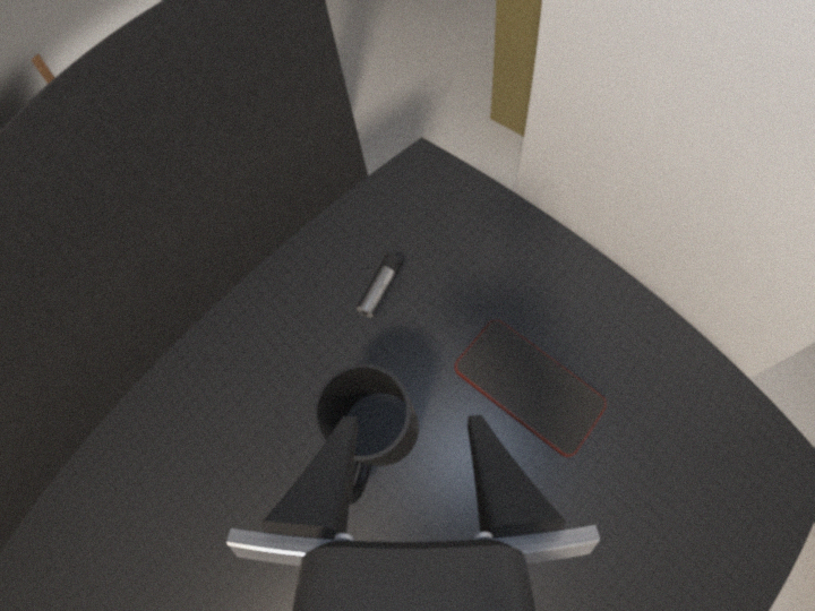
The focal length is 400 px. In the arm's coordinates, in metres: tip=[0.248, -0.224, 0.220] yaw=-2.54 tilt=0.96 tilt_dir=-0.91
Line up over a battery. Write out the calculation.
Battery: pixel (379, 285)
Going straight down, the gripper lands at: (432, 459)
Error right in the picture ≈ -0.050 m
Error up in the picture ≈ 0.173 m
Picture right, in the arm's axes = (cos(yaw), sin(yaw)) = (cos(-2.54), sin(-2.54)) = (-0.824, -0.566)
Picture up, in the arm's axes = (-sin(yaw), cos(yaw)) = (0.566, -0.824)
Move = error right × picture right + error up × picture up = -0.050 × (-0.824, -0.566) + 0.173 × (0.566, -0.824) = (0.139, -0.114) m
Goal = tip + move = (0.248, -0.224) + (0.139, -0.114) = (0.387, -0.338) m
Length of the move = √(0.139² + (-0.114)²) = 0.180 m
Lined up already (within 0.02 m)? 0.180 ≥ 0.02, so no
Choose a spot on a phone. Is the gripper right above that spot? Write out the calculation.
Phone: pixel (531, 387)
Going straight down, the gripper lands at: (432, 459)
Error right in the picture ≈ 0.095 m
Error up in the picture ≈ 0.062 m
Picture right, in the arm's axes = (cos(yaw), sin(yaw)) = (cos(-2.54), sin(-2.54)) = (-0.824, -0.566)
Picture up, in the arm's axes = (-sin(yaw), cos(yaw)) = (0.566, -0.824)
Move = error right × picture right + error up × picture up = 0.095 × (-0.824, -0.566) + 0.062 × (0.566, -0.824) = (-0.043, -0.105) m
Goal = tip + move = (0.248, -0.224) + (-0.043, -0.105) = (0.205, -0.329) m
Length of the move = √((-0.043)² + (-0.105)²) = 0.113 m
Lined up (within 0.02 m)? 0.113 ≥ 0.02, so no
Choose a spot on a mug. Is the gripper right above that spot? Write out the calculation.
Mug: pixel (372, 414)
Going straight down, the gripper lands at: (432, 459)
Error right in the picture ≈ -0.056 m
Error up in the picture ≈ 0.042 m
Picture right, in the arm's axes = (cos(yaw), sin(yaw)) = (cos(-2.54), sin(-2.54)) = (-0.824, -0.566)
Picture up, in the arm's axes = (-sin(yaw), cos(yaw)) = (0.566, -0.824)
Move = error right × picture right + error up × picture up = -0.056 × (-0.824, -0.566) + 0.042 × (0.566, -0.824) = (0.070, -0.003) m
Goal = tip + move = (0.248, -0.224) + (0.070, -0.003) = (0.318, -0.227) m
Length of the move = √(0.070² + (-0.003)²) = 0.070 m
Lined up (within 0.02 m)? 0.070 ≥ 0.02, so no
